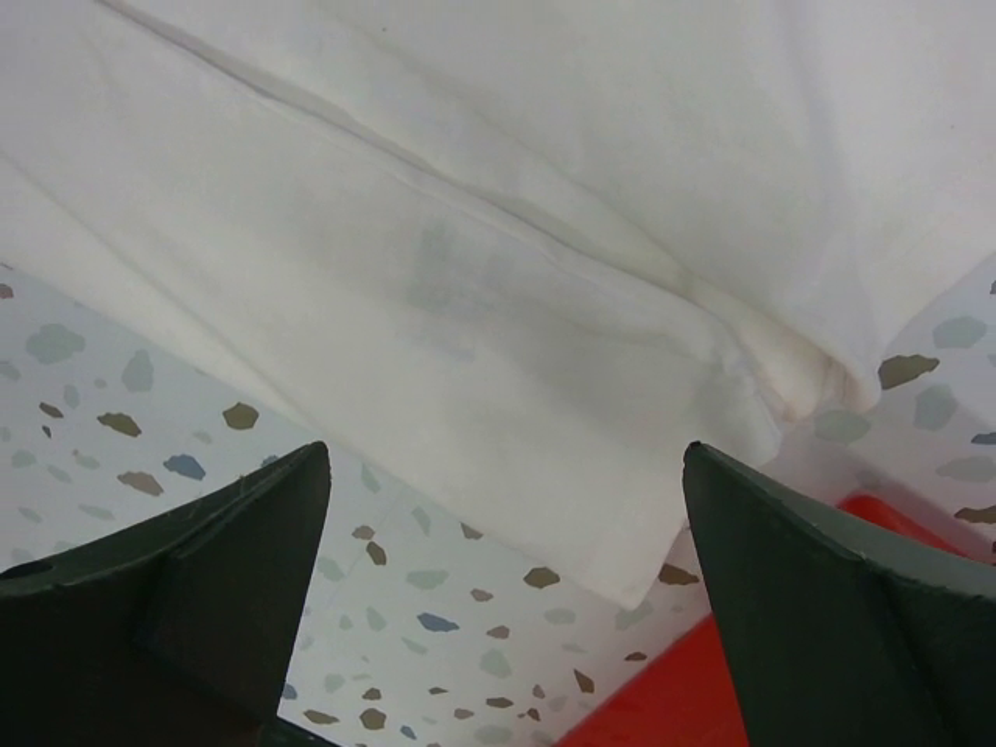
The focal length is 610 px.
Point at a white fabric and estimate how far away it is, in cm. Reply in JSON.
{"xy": [520, 245], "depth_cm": 20.4}
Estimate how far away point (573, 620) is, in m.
0.279
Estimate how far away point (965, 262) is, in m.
0.190
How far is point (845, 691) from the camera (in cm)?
7.7
